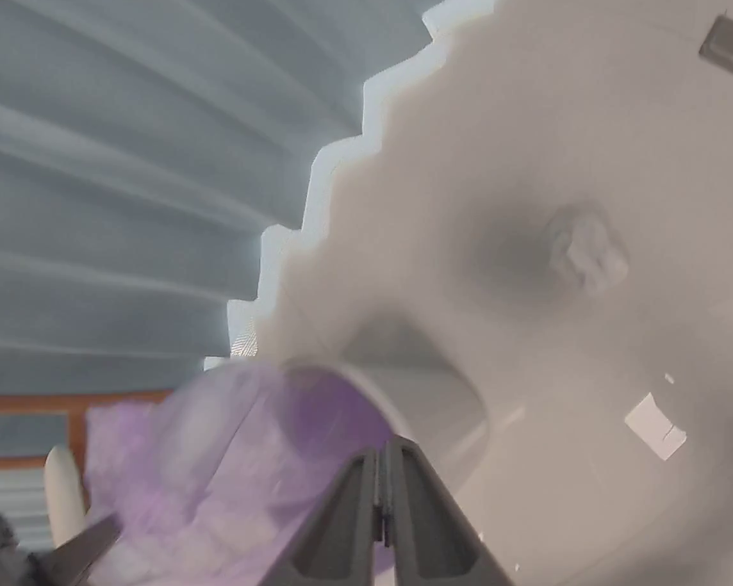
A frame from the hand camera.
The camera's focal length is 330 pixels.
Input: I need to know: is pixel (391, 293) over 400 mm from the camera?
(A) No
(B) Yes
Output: B
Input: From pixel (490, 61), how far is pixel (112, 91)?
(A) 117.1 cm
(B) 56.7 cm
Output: B
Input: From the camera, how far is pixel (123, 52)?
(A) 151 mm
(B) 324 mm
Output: B
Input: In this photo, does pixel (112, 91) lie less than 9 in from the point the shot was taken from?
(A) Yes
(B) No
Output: B
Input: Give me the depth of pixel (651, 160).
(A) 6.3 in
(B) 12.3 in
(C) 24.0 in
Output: B
